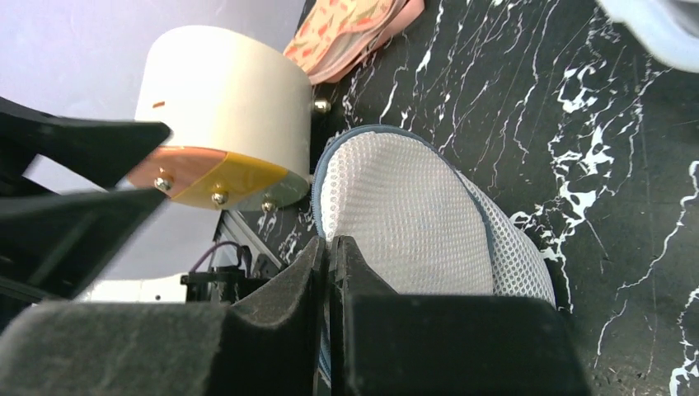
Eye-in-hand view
how much deeper in the frame is the point at (202, 237) than the point at (59, 256)
Answer in metres. 0.619 m
Where along the depth axis is the point at (673, 261), counting from the camera in metres? 0.234 m
How far back from the lens is the point at (470, 248) in metres? 0.187 m
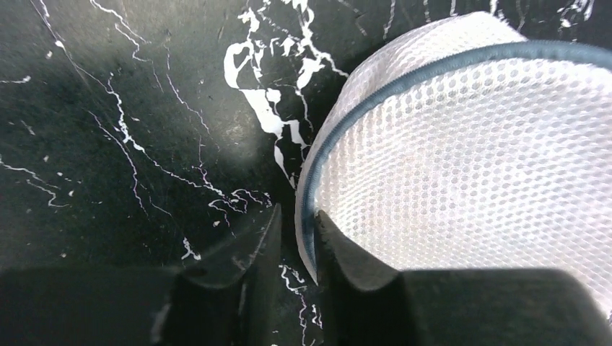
how much deeper in the frame is the point at (149, 204) than the point at (560, 83)
Answer in metres. 0.042 m
Where along the depth axis is the point at (257, 145), counting from the camera in metres? 0.163 m
How far back from the lens is the point at (265, 182) in metres? 0.172 m
